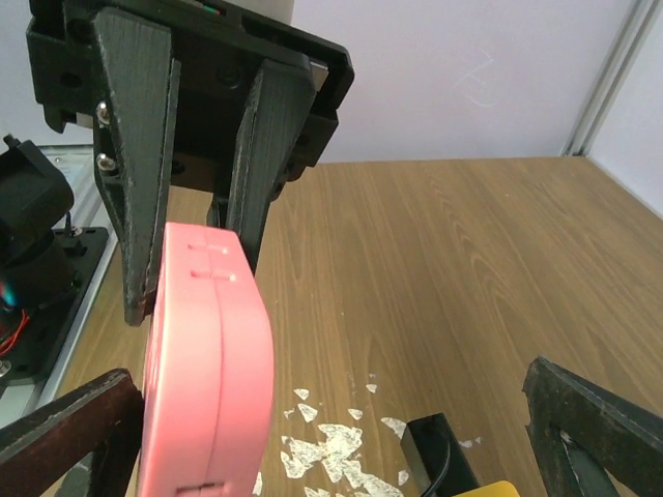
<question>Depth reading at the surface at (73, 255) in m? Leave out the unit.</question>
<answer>0.435</answer>
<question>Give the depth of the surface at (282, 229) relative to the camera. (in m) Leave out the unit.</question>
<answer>0.497</answer>
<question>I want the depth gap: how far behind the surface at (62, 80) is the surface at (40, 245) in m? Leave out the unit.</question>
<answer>0.222</answer>
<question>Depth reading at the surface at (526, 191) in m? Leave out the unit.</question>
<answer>0.586</answer>
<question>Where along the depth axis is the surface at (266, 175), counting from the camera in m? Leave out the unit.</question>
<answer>0.116</answer>
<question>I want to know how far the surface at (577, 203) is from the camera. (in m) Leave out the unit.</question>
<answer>0.568</answer>
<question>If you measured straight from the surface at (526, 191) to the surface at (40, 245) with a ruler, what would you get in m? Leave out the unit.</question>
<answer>0.592</answer>
